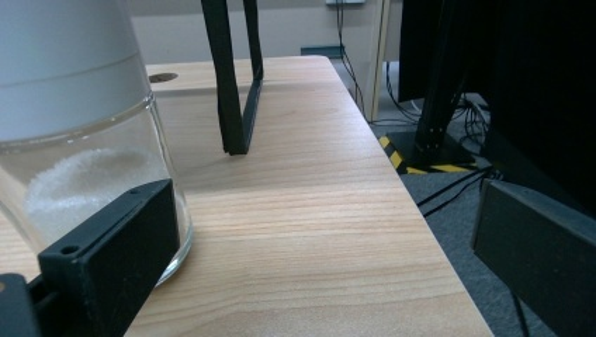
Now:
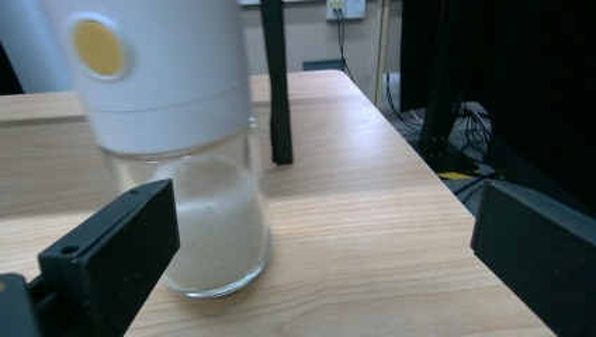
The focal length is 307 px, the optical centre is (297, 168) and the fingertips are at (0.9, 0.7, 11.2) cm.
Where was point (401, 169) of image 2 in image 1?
[359, 163]
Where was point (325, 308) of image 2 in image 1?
[235, 317]
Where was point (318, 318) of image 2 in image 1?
[224, 328]
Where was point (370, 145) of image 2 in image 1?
[333, 136]
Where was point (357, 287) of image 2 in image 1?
[276, 294]
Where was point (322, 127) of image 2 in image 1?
[288, 115]
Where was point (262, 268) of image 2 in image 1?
[176, 269]
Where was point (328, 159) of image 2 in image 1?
[285, 150]
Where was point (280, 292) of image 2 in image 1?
[191, 297]
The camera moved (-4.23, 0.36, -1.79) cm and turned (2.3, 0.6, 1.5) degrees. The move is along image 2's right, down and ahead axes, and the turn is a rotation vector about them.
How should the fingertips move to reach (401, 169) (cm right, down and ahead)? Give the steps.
In image 1: (359, 163)
Lens distortion: small
With the camera's turn undone = (359, 163) rotated by (-2.3, -0.6, -1.5) degrees = (356, 174)
Shift in x = 356 - 401 = -45 px
Pixels from centre = 356 - 297 = 59 px
Depth = (focal length × move right - pixels from centre × move ahead) / shift = (307 × (-4.23) - 59 × (-1.79)) / (-45) = (-1298.61 - (-105.61)) / (-45) = -1193 / (-45) = 26.5 cm
Right of the camera = (x - centre x) × depth / focal length = (401 - 297) × 26.5 / 307 = 9.0 cm
Down from the camera = (y - centre y) × depth / focal length = (169 - 168) × 26.5 / 307 = 0.1 cm
From the fingertips = (right, down, depth) - fingertips = (9.0, 0.1, 26.5) - (0.9, 0.7, 11.2) = (8.1, -0.6, 15.3) cm
Would the fingertips close on that exact spot? no
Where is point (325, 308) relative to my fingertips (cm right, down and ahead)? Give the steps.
In image 1: (235, 317)
Lens distortion: small
With the camera's turn undone = (235, 317) rotated by (-2.3, -0.6, -1.5) degrees = (234, 335)
Shift in x = 234 - 325 = -91 px
Pixels from centre = 234 - 297 = -63 px
Depth = (focal length × move right - pixels from centre × move ahead) / shift = (307 × (-4.23) - (-63) × (-1.79)) / (-91) = (-1298.61 - 112.77) / (-91) = -1411.38 / (-91) = 15.5 cm
Right of the camera = (x - centre x) × depth / focal length = (325 - 297) × 15.5 / 307 = 1.4 cm
Down from the camera = (y - centre y) × depth / focal length = (308 - 168) × 15.5 / 307 = 7.1 cm
From the fingertips = (right, down, depth) - fingertips = (1.4, 7.1, 15.5) - (0.9, 0.7, 11.2) = (0.5, 6.4, 4.3) cm
Would the fingertips close on that exact spot? no
